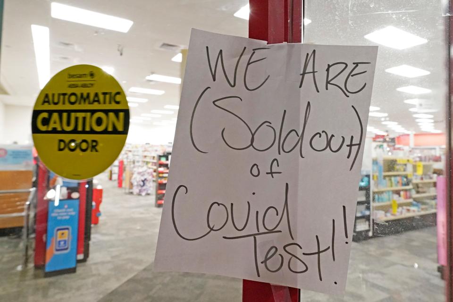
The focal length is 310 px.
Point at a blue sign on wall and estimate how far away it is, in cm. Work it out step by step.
Position in the image: (62, 237)
Endpoints: (57, 272), (66, 199)
Size in pixels = √((66 - 57)² + (272 - 199)²) = 74 px
Real size ≈ 96.9 cm
Depth = focal length × real size / size in pixels = 310 × 96.9 / 74 = 405.9 cm
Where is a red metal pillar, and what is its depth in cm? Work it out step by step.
Position in the image: (41, 215)
Endpoints: (39, 267), (42, 162)
Size in pixels = √((42 - 39)² + (267 - 162)²) = 105 px
Real size ≈ 129.6 cm
Depth = focal length × real size / size in pixels = 310 × 129.6 / 105 = 382.6 cm
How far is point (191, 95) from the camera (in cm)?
125.8
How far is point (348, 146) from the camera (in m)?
1.214
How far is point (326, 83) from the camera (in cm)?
123.6
